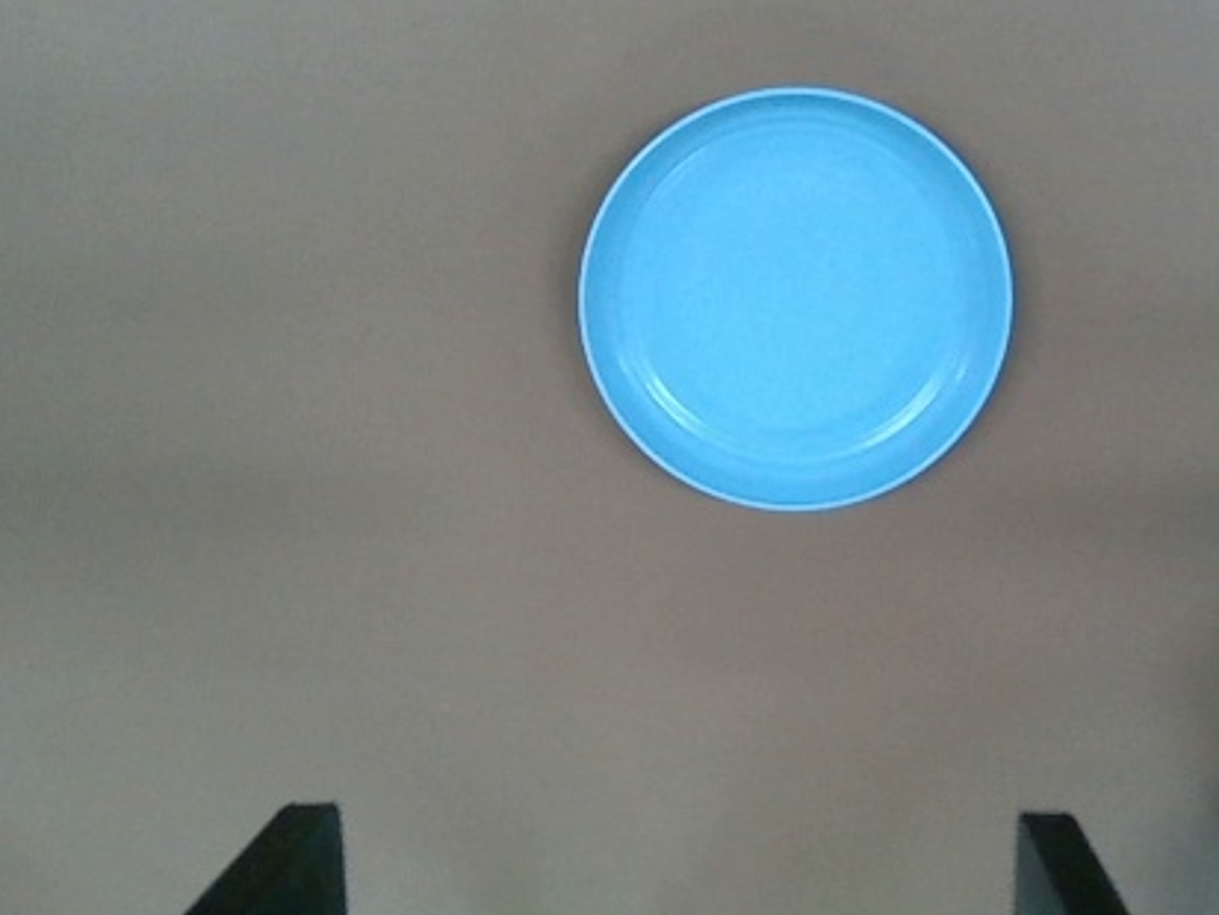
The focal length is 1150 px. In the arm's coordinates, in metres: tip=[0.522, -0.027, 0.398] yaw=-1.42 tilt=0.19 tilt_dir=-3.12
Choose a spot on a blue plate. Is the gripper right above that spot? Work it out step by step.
Blue plate: at (795, 270)
Where the gripper would land: (754, 299)
Error right in the picture ≈ 0.019 m
Error up in the picture ≈ 0.014 m
Picture right, in the arm's axes = (cos(yaw), sin(yaw)) = (cos(-1.42), sin(-1.42)) = (0.150, -0.989)
Picture up, in the arm's axes = (-sin(yaw), cos(yaw)) = (0.989, 0.150)
Move = error right * picture right + error up * picture up = 0.019 * (0.150, -0.989) + 0.014 * (0.989, 0.150) = (0.017, -0.017) m
New position = tip + move = (0.522, -0.027) + (0.017, -0.017) = (0.539, -0.044) m
Length of the move = sqrt(0.017^2 + (-0.017)^2) = 0.024 m
Lined up (within 0.02 m)? 0.024 >= 0.02, so no
